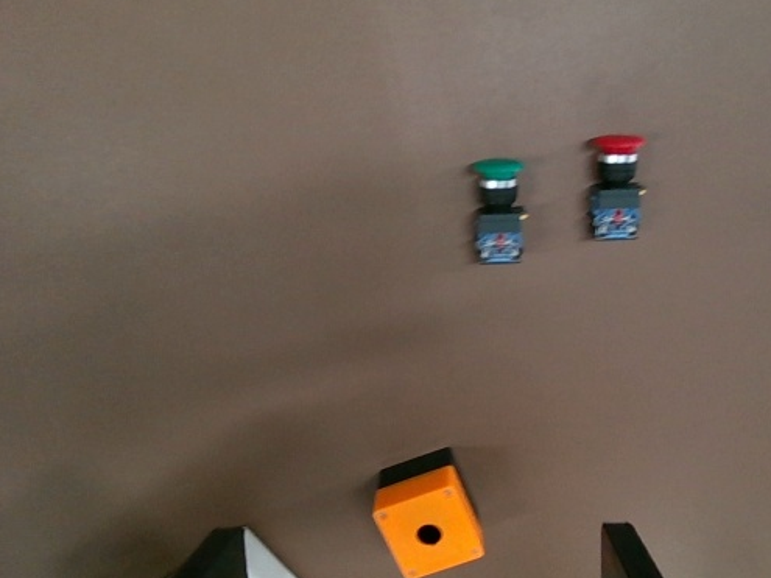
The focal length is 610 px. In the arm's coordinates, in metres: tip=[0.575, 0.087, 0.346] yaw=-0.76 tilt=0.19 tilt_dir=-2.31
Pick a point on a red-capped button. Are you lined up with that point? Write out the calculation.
Red-capped button: at (611, 142)
Going straight down, the gripper lands at: (444, 258)
Offset right in the picture ≈ 0.128 m
Offset up in the picture ≈ 0.091 m
Picture right, in the arm's axes = (cos(yaw), sin(yaw)) = (cos(-0.76), sin(-0.76)) = (0.725, -0.689)
Picture up, in the arm's axes = (-sin(yaw), cos(yaw)) = (0.689, 0.725)
Move = offset right × picture right + offset up × picture up = 0.128 × (0.725, -0.689) + 0.091 × (0.689, 0.725) = (0.155, -0.022) m
Goal = tip + move = (0.575, 0.087) + (0.155, -0.022) = (0.730, 0.065) m
Distance to move = √(0.155² + (-0.022)²) = 0.157 m
Lined up (within 0.02 m)? 0.157 ≥ 0.02, so no
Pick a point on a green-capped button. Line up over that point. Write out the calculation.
Green-capped button: at (497, 169)
Going straight down, the gripper lands at: (444, 258)
Offset right in the picture ≈ 0.042 m
Offset up in the picture ≈ 0.073 m
Picture right, in the arm's axes = (cos(yaw), sin(yaw)) = (cos(-0.76), sin(-0.76)) = (0.725, -0.689)
Picture up, in the arm's axes = (-sin(yaw), cos(yaw)) = (0.689, 0.725)
Move = offset right × picture right + offset up × picture up = 0.042 × (0.725, -0.689) + 0.073 × (0.689, 0.725) = (0.081, 0.024) m
Goal = tip + move = (0.575, 0.087) + (0.081, 0.024) = (0.656, 0.111) m
Distance to move = √(0.081² + 0.024²) = 0.084 m
Lined up before moving (within 0.02 m)? 0.084 ≥ 0.02, so no
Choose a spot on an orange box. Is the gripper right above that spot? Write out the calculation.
Orange box: at (424, 511)
Going straight down, the gripper lands at: (444, 258)
Offset right in the picture ≈ -0.020 m
Offset up in the picture ≈ -0.202 m
Picture right, in the arm's axes = (cos(yaw), sin(yaw)) = (cos(-0.76), sin(-0.76)) = (0.725, -0.689)
Picture up, in the arm's axes = (-sin(yaw), cos(yaw)) = (0.689, 0.725)
Move = offset right × picture right + offset up × picture up = -0.020 × (0.725, -0.689) + (-0.202) × (0.689, 0.725) = (-0.154, -0.133) m
Goal = tip + move = (0.575, 0.087) + (-0.154, -0.133) = (0.421, -0.046) m
Distance to move = √((-0.154)² + (-0.133)²) = 0.203 m
Lined up (within 0.02 m)? 0.203 ≥ 0.02, so no
